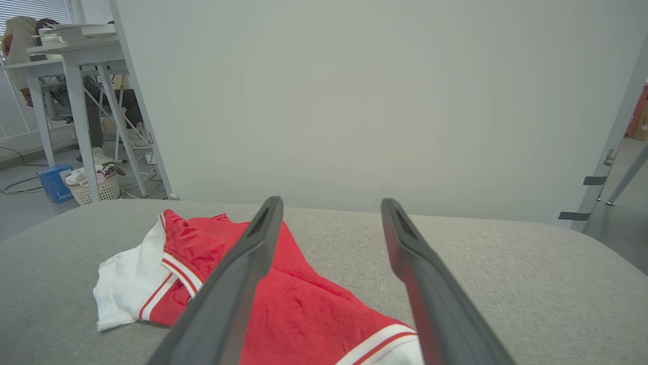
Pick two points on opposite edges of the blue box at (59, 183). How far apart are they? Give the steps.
Actual size ≈ 20.4 cm
Opposite edges: (54, 167), (65, 200)
Size in the image = √((65 − 54)² + (200 − 167)²) = 35 px
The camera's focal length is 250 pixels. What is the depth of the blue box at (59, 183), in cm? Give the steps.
Distance = focal length × actual size ÷ size in the image = 250 × 20.4 ÷ 35 = 145.7 cm
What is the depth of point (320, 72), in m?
0.577
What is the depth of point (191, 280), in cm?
27.5
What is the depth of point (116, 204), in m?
0.546
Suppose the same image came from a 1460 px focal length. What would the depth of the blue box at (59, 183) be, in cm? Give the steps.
Distance = focal length × actual size ÷ size in the image = 1460 × 20.4 ÷ 35 = 851.0 cm
